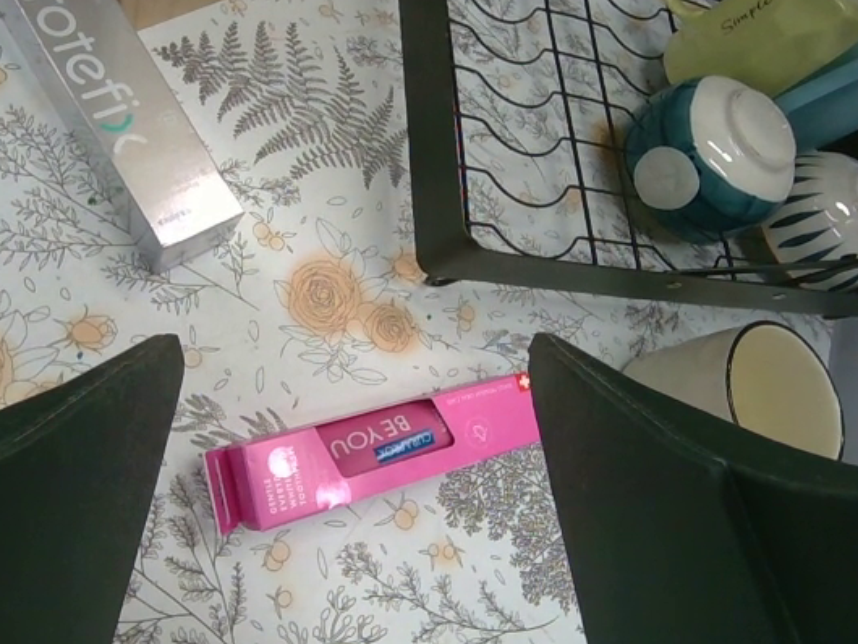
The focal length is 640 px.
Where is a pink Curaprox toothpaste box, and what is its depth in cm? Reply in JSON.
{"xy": [272, 479], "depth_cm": 27.0}
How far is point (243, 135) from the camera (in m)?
0.353
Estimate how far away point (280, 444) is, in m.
0.276
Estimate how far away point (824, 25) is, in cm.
39.9
